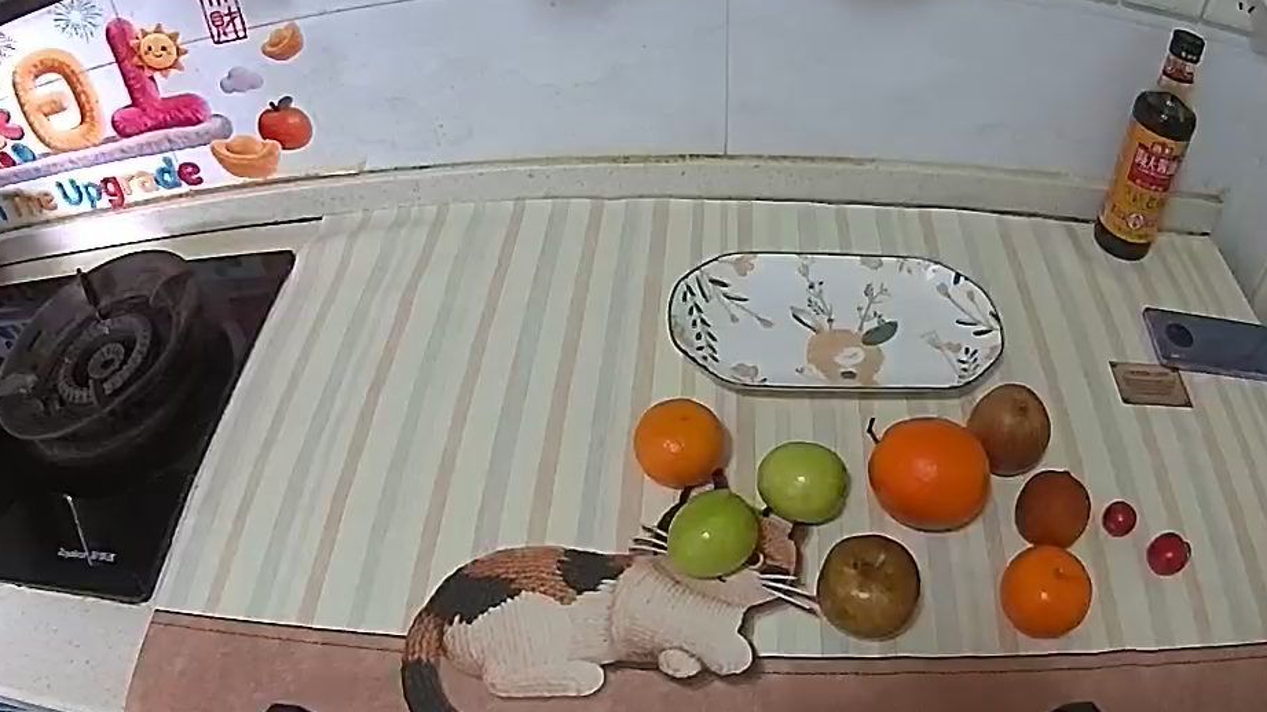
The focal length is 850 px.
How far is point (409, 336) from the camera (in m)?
0.696
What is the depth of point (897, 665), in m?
0.512
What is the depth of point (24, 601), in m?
0.541
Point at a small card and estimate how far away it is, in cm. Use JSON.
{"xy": [1150, 385], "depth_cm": 65.0}
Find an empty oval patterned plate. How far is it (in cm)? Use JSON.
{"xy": [834, 322], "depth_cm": 68.3}
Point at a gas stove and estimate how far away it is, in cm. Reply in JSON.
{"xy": [29, 407], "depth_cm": 61.8}
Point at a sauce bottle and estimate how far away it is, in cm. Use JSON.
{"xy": [1146, 165], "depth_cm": 66.1}
